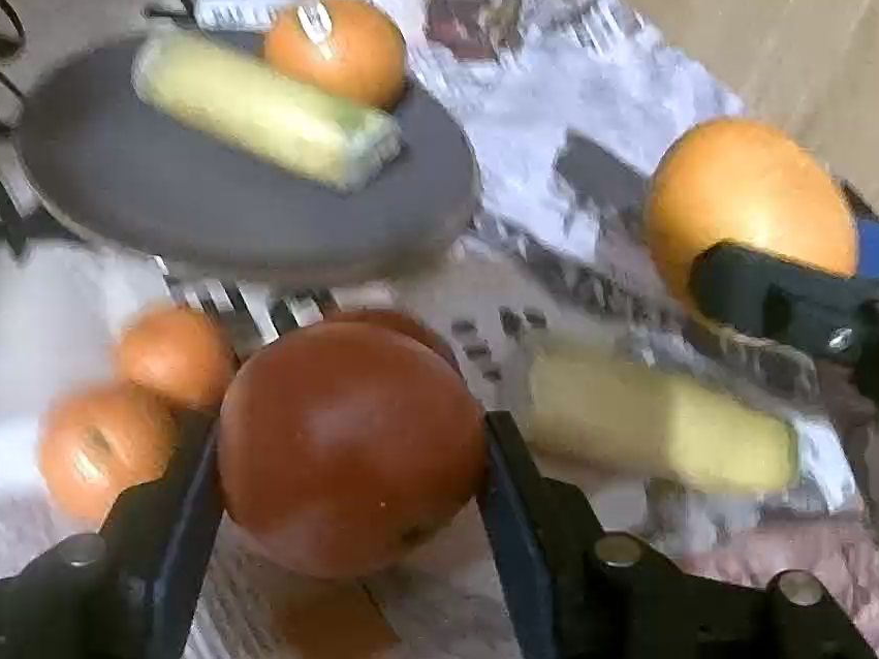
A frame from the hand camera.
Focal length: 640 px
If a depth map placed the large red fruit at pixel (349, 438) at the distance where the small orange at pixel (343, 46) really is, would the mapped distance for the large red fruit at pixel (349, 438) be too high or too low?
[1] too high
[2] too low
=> 1
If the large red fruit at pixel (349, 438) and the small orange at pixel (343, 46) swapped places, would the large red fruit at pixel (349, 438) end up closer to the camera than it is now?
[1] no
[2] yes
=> 1
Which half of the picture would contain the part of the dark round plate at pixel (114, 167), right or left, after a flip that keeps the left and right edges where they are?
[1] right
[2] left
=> 2
